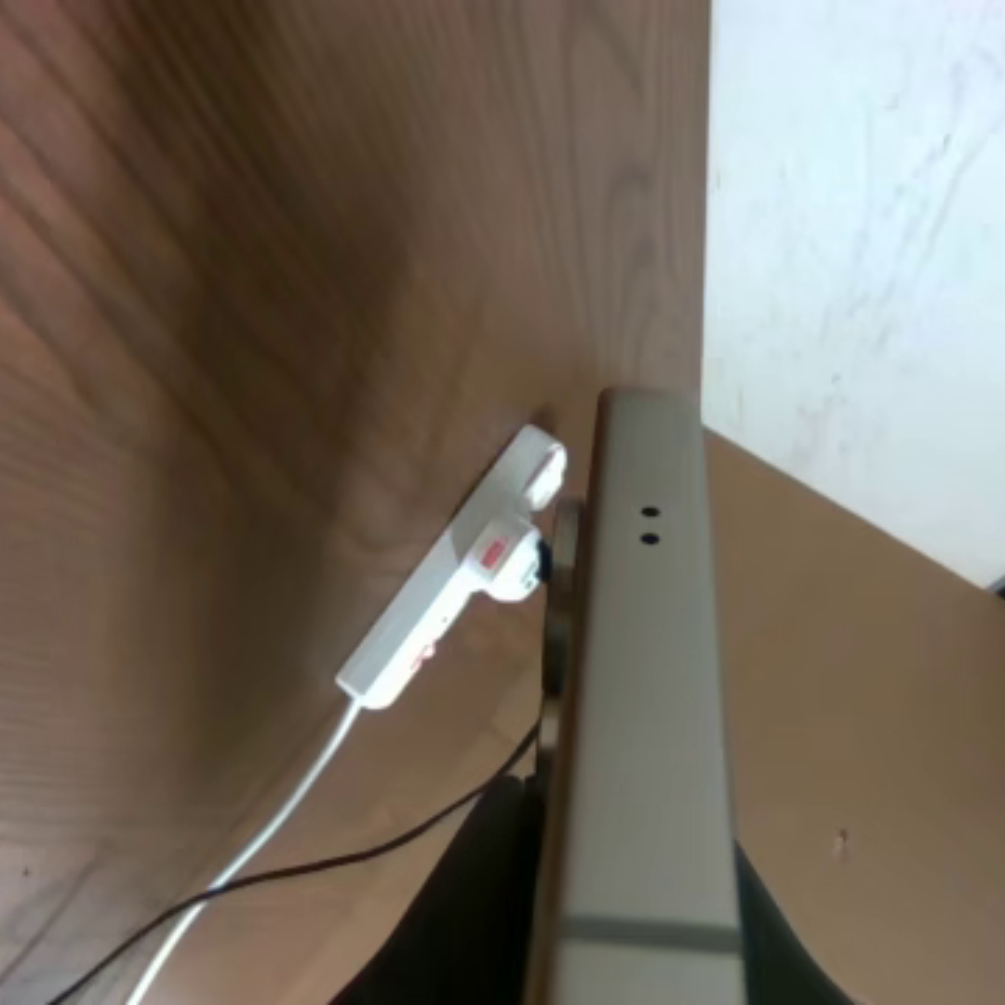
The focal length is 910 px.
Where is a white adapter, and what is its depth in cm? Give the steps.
Pixel: (484, 559)
Endpoints: (378, 707), (565, 456)
Apparent size = √((565 − 378)² + (707 − 456)²) = 313 px
True size ≈ 20.4 cm
Depth = focal length × true size / apparent size = 910 × 20.4 / 313 = 59.3 cm
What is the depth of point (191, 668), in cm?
41.7
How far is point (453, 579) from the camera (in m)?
0.57
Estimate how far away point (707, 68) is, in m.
0.53
